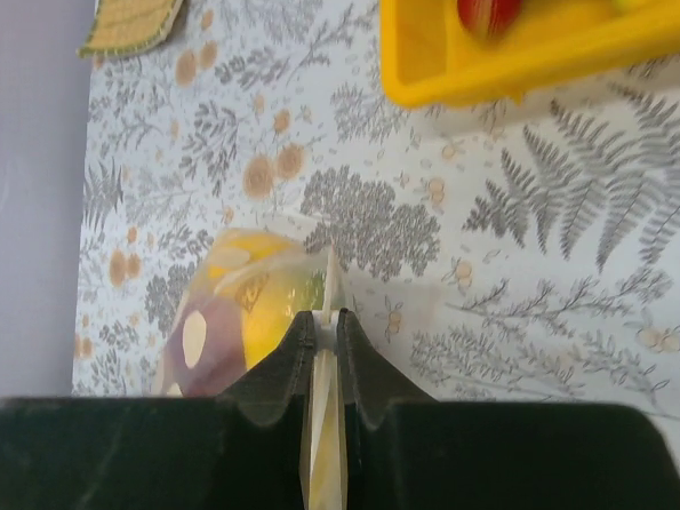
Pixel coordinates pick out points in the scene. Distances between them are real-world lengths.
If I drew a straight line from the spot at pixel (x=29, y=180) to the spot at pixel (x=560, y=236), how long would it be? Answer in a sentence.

In the real scene, the spot at pixel (x=29, y=180) and the spot at pixel (x=560, y=236) are separated by 68.0 cm, point to point.

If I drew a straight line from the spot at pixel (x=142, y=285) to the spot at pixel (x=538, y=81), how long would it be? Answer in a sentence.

In the real scene, the spot at pixel (x=142, y=285) and the spot at pixel (x=538, y=81) are separated by 46.5 cm, point to point.

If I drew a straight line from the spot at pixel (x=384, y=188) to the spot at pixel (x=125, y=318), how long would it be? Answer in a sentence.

In the real scene, the spot at pixel (x=384, y=188) and the spot at pixel (x=125, y=318) are separated by 40.0 cm, point to point.

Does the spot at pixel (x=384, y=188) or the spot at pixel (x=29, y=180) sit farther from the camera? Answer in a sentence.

In terms of distance to the camera, between the spot at pixel (x=384, y=188) and the spot at pixel (x=29, y=180) the larger belongs to the spot at pixel (x=29, y=180).

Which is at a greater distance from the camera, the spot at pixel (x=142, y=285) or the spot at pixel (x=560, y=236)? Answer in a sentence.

In this photo, of the spot at pixel (x=142, y=285) and the spot at pixel (x=560, y=236), the more distant one is the spot at pixel (x=142, y=285).

